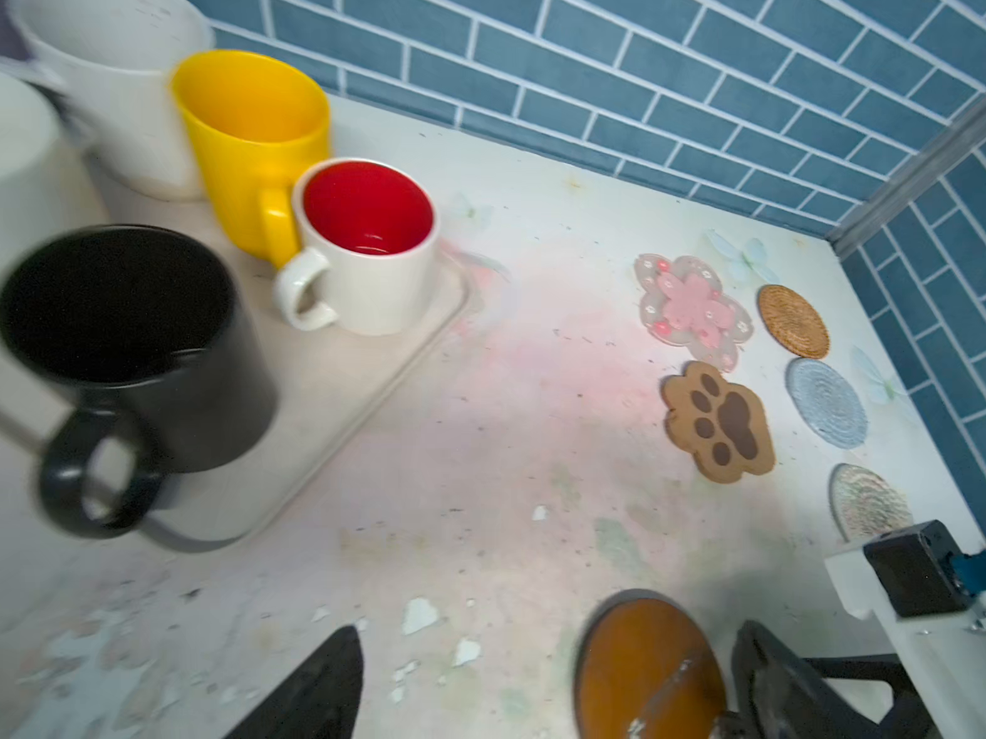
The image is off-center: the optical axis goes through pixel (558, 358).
- Measured from the camera, what are the coordinates of the black mug along x right, y down, z forward? Please use centimeters.
= (-22.7, -3.9, 22.4)
